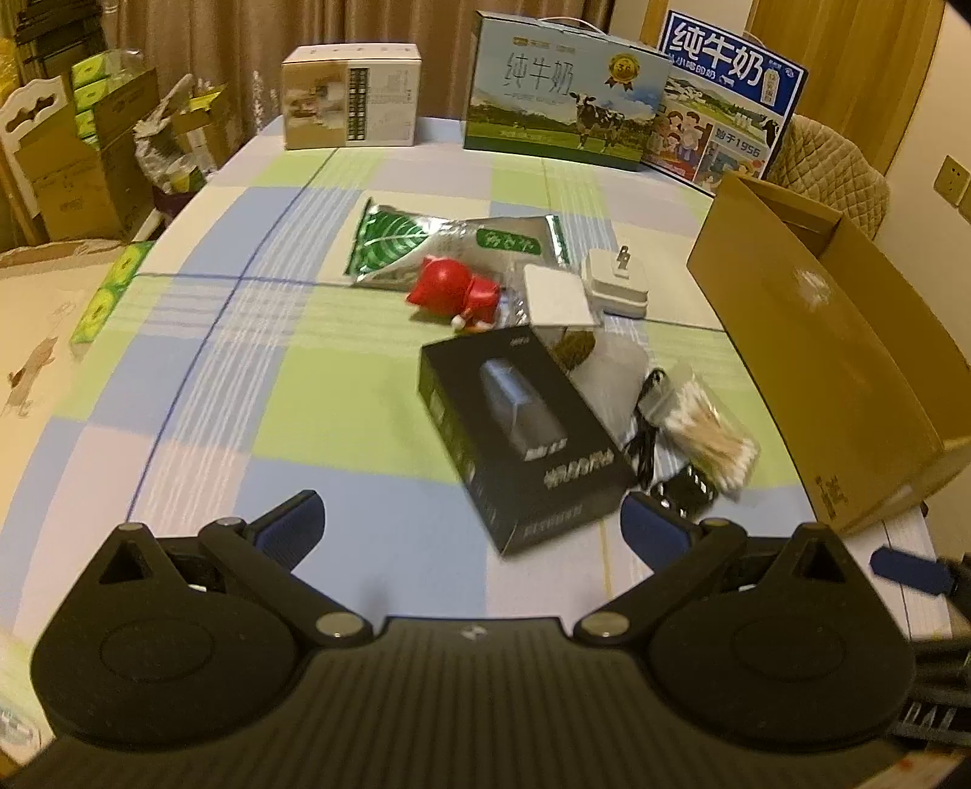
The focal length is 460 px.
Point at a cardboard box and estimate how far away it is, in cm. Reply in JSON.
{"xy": [541, 470], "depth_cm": 22.5}
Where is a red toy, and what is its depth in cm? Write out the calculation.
Location: (446, 289)
Opposite edges: (420, 274), (494, 316)
Size in the image = √((494 − 420)² + (316 − 274)²) = 85 px
Real size ≈ 6.5 cm
Depth = focal length × real size / size in the image = 460 × 6.5 / 85 = 35.2 cm
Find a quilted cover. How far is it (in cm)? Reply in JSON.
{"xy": [817, 162], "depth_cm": 60.1}
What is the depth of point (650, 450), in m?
0.281
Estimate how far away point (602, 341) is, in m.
0.326
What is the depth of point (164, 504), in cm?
22.2
